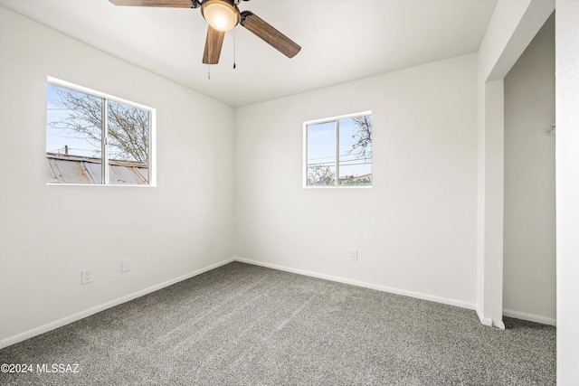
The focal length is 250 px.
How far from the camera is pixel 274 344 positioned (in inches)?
74.9

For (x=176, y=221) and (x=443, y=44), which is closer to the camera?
(x=443, y=44)

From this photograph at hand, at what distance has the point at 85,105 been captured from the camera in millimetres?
2447

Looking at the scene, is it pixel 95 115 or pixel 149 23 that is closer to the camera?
pixel 149 23

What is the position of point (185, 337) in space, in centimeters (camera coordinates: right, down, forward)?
(-83, 114, 198)

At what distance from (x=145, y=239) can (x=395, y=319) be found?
273 centimetres

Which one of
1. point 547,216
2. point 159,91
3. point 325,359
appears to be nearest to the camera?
point 325,359

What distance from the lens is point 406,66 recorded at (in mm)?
2738

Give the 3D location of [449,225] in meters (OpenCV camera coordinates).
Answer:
(1.63, 0.33, 2.57)

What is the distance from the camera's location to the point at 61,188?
2.19 m

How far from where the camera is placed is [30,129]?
201cm

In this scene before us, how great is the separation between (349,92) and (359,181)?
111 cm

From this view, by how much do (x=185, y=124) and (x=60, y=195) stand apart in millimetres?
1585

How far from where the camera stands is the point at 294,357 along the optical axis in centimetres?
176

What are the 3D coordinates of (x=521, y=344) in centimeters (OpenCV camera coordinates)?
(175, 114, 189)

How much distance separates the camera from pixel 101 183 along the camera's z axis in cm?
253

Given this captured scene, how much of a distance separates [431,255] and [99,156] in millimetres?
3584

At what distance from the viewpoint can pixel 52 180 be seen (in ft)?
7.18

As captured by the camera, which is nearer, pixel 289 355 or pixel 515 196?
pixel 289 355

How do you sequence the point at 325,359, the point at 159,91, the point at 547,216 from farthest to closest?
1. the point at 159,91
2. the point at 547,216
3. the point at 325,359

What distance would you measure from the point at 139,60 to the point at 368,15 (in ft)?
7.47

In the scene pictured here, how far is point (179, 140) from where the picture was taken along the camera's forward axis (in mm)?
3225

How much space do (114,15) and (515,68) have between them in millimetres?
3429
